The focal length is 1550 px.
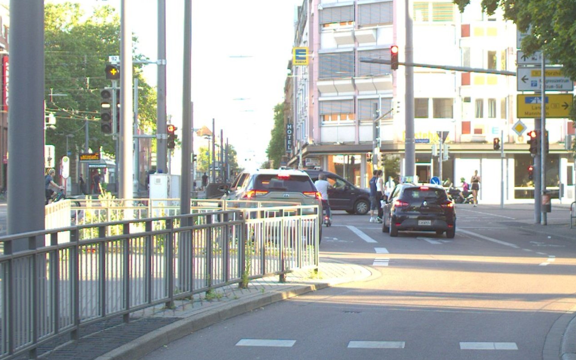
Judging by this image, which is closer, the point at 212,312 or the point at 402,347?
the point at 402,347

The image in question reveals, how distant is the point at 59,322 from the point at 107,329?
1.80 meters

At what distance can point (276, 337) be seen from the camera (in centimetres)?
1479

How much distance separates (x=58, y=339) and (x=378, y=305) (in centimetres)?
669

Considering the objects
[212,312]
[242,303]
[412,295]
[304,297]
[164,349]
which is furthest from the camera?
[412,295]

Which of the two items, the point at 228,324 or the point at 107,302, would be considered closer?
the point at 107,302

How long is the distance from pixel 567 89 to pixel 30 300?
43.2 metres

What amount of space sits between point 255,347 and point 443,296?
6172mm

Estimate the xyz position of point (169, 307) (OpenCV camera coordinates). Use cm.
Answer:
(-117, 126, 1534)

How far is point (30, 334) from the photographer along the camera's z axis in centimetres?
1119

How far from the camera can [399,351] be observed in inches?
543

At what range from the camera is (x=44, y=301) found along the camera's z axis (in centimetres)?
1159

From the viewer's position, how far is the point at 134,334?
14.0 m

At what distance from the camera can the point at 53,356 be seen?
12.3 meters

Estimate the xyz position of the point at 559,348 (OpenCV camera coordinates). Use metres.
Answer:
(2.48, 1.52, 14.04)

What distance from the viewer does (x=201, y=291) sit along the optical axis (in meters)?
16.5

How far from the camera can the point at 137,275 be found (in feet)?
47.2

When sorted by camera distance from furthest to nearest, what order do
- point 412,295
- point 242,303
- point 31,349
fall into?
point 412,295 → point 242,303 → point 31,349

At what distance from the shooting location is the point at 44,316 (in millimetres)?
11628

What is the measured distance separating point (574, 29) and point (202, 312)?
18782 mm

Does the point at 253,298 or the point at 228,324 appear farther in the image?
the point at 253,298

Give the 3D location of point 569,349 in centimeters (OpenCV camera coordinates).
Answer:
(254, 152, 1390)

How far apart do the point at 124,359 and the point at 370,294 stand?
7682 millimetres
